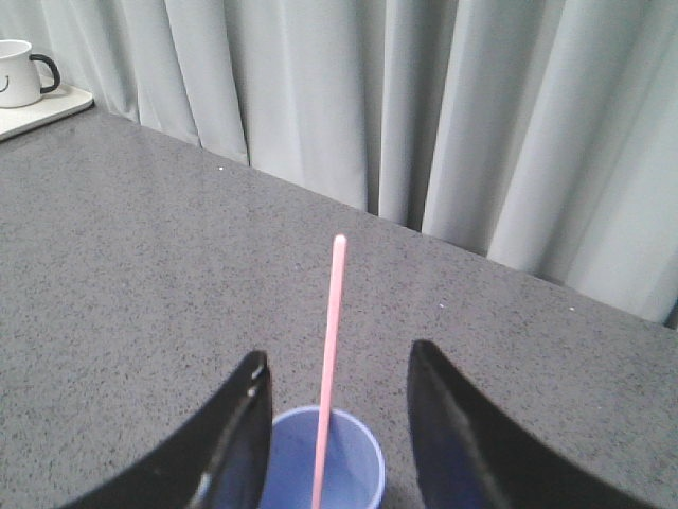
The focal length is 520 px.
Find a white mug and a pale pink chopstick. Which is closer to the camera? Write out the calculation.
White mug: pixel (19, 80), depth ≈ 86.1 cm
Pale pink chopstick: pixel (340, 241), depth ≈ 29.8 cm
Depths: 29.8 < 86.1
Answer: pale pink chopstick
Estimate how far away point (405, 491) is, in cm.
38.3
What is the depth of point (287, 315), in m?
0.522
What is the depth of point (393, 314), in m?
0.527
